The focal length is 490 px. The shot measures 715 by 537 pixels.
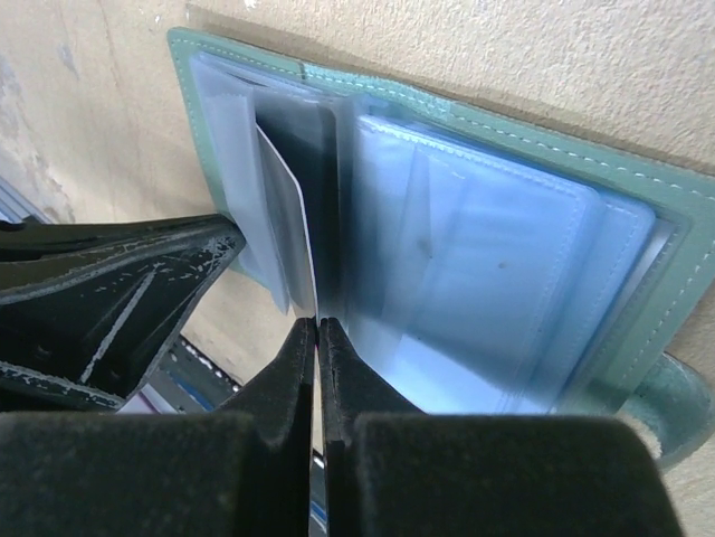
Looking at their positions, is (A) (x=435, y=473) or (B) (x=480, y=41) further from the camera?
(B) (x=480, y=41)

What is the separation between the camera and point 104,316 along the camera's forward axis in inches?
6.62

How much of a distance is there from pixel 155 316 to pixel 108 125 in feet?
0.385

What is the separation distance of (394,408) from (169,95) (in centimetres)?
16.3

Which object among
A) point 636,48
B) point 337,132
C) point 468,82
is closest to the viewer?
point 636,48

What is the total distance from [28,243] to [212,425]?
16.4cm

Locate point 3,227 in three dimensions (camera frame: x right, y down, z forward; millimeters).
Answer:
(-126, -15, 162)

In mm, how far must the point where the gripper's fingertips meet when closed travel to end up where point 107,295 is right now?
78

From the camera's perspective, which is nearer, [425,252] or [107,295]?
[425,252]

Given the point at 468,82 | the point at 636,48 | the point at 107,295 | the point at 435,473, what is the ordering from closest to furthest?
1. the point at 435,473
2. the point at 636,48
3. the point at 468,82
4. the point at 107,295

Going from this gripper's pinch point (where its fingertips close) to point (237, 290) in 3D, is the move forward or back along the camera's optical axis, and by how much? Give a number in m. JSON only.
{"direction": "forward", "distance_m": 0.089}

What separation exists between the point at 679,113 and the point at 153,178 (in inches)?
8.53

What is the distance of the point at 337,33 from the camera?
0.123 metres

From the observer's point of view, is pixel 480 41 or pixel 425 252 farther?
pixel 425 252

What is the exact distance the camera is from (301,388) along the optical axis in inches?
3.52

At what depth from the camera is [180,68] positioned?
0.529 feet

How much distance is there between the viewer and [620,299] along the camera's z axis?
10.1cm

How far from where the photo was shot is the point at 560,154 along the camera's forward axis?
0.325 feet

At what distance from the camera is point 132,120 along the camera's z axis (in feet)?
0.719

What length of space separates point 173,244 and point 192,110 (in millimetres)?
49

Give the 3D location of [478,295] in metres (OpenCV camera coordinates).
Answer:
(0.029, 0.007, 0.121)

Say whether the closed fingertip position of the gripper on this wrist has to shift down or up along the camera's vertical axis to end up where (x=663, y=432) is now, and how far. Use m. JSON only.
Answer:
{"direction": "down", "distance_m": 0.020}

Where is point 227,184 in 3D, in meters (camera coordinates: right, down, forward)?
(-0.047, -0.030, 0.171)

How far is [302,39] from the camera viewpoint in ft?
0.432

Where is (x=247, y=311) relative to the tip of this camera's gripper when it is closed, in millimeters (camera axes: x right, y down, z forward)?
(-44, 4, 94)

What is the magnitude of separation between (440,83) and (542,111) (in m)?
0.024

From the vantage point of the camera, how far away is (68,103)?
25.8 cm
